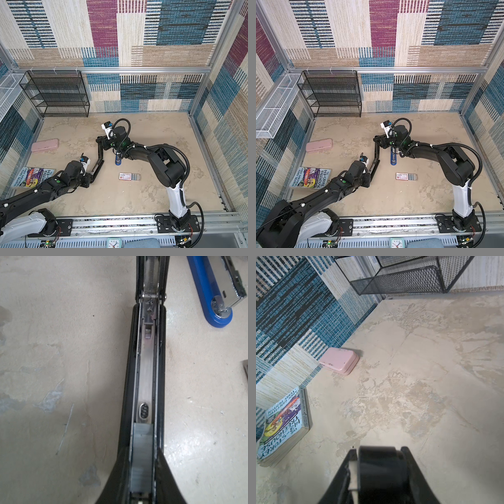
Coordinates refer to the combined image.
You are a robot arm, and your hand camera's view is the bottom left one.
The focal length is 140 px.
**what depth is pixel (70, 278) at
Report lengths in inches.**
Pixel (70, 278) sits about 5.8 in away.

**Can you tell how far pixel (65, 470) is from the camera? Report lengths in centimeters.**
Approximately 12.4 cm.

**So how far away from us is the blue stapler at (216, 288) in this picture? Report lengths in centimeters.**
Its depth is about 15.2 cm.

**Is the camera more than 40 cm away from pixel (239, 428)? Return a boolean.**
false

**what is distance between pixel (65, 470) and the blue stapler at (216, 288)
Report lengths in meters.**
The distance is about 0.237 m.

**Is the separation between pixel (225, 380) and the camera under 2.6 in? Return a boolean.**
false

